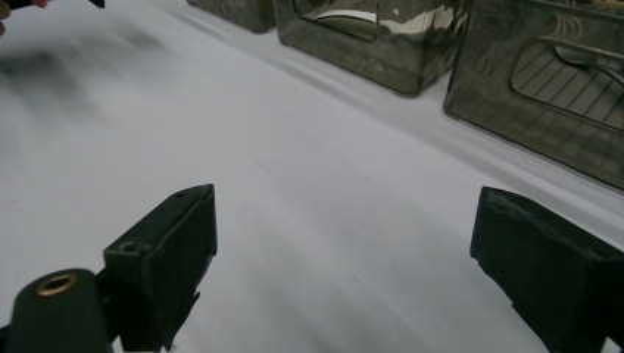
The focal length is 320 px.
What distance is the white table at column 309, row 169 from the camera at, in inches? 7.2
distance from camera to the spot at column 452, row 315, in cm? 12.5
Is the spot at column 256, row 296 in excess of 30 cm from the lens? nope
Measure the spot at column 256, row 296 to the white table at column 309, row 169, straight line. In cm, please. 7.5
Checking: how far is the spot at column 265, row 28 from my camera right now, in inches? 12.2
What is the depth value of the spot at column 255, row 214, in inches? 6.5
